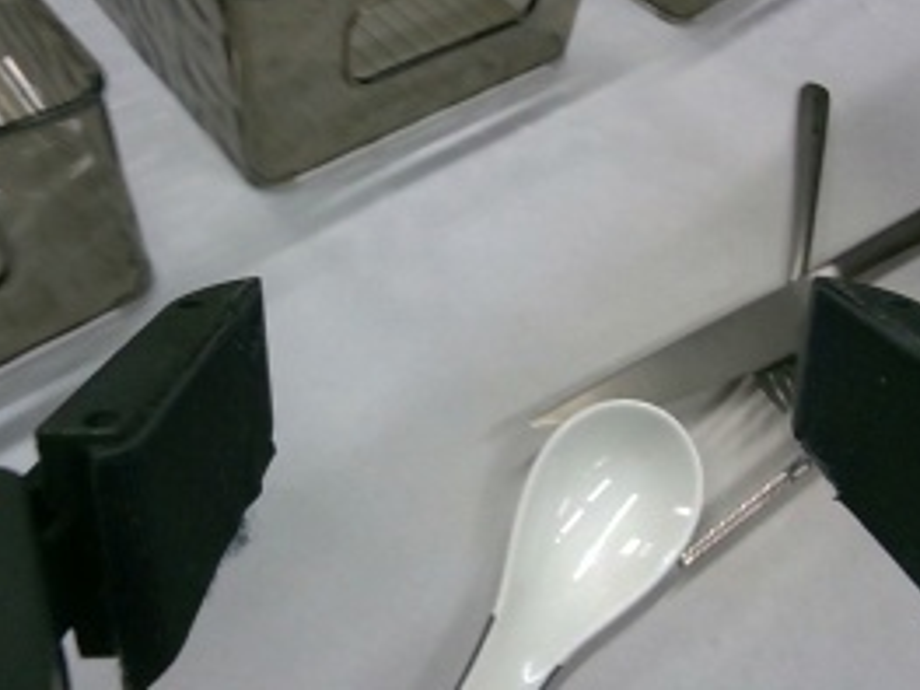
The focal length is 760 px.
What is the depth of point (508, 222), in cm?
26.4
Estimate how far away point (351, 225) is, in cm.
25.3
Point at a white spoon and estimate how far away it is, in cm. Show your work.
Pixel: (592, 523)
Edge pixels: (512, 531), (661, 581)
Span in the image = sqrt((661 - 512)**2 + (581 - 531)**2) = 157 px
Real span ~ 4.0 cm
Distance from the camera = focal length * real span / span in the image = 760 * 4.0 / 157 = 19.4 cm
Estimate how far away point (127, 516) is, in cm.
6.4
